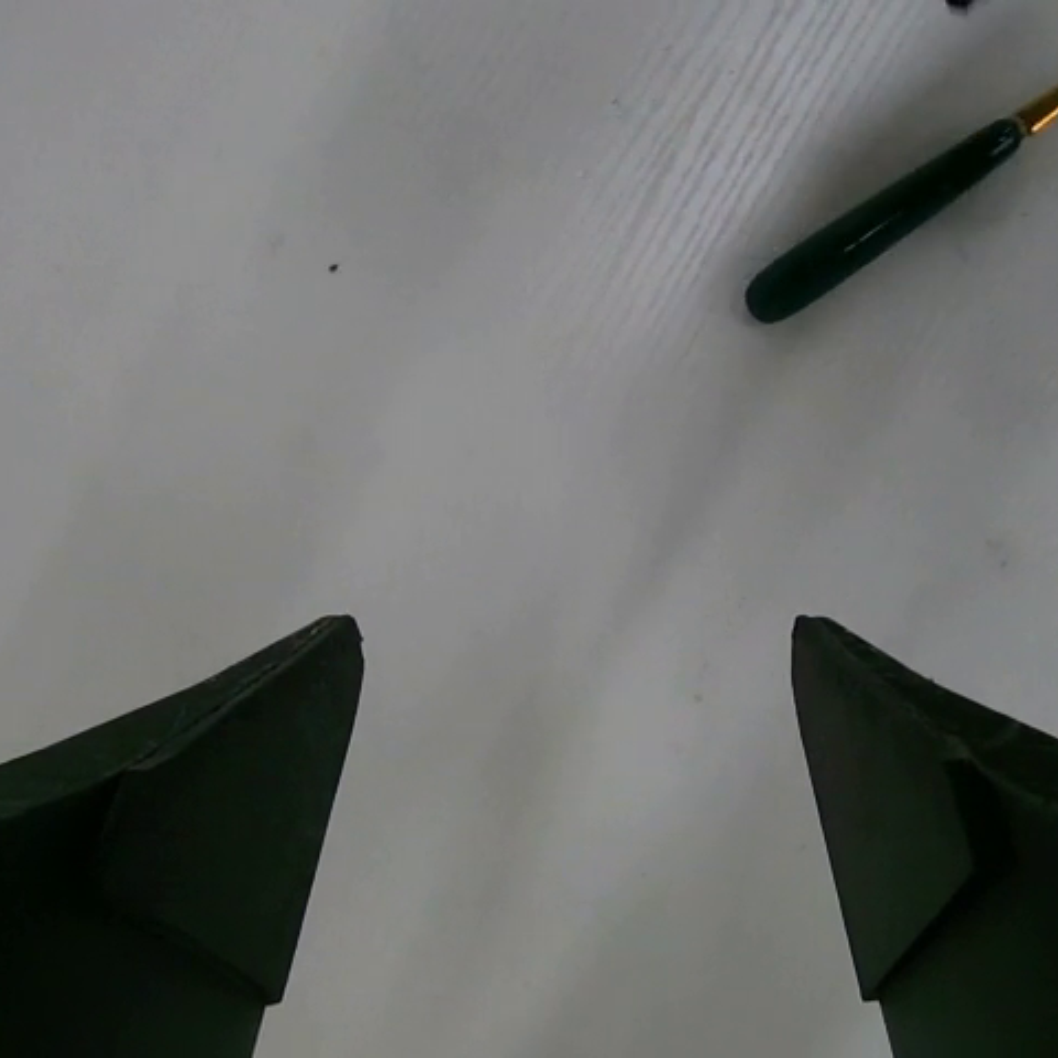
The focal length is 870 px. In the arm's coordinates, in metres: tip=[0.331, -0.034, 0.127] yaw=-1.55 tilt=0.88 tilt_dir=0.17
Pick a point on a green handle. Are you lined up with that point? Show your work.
Green handle: at (884, 221)
Going straight down, the gripper lands at: (651, 584)
Gap right in the picture ≈ 0.066 m
Gap up in the picture ≈ 0.102 m
Picture right, in the arm's axes = (cos(yaw), sin(yaw)) = (cos(-1.55), sin(-1.55)) = (0.021, -1.000)
Picture up, in the arm's axes = (-sin(yaw), cos(yaw)) = (1.000, 0.021)
Move = gap right × picture right + gap up × picture up = 0.066 × (0.021, -1.000) + 0.102 × (1.000, 0.021) = (0.103, -0.064) m
Goal = tip + move = (0.331, -0.034) + (0.103, -0.064) = (0.434, -0.098) m
Distance to move = √(0.103² + (-0.064)²) = 0.121 m
Lined up (within 0.02 m)? 0.121 ≥ 0.02, so no
